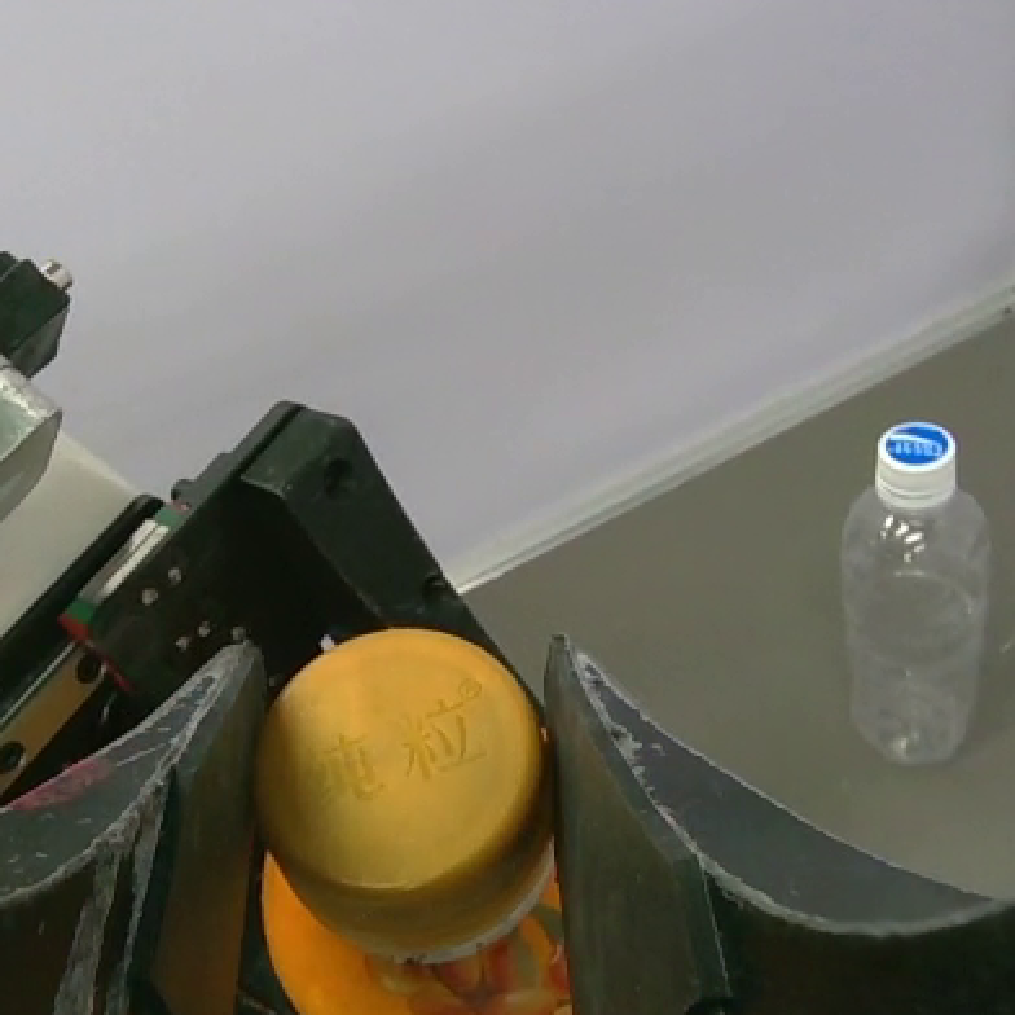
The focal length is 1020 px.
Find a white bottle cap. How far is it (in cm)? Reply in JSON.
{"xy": [915, 480], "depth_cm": 41.7}
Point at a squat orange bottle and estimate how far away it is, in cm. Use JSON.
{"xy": [402, 754], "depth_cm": 12.9}
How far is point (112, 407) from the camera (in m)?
0.653
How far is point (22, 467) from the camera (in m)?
0.136
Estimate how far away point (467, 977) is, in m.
0.153
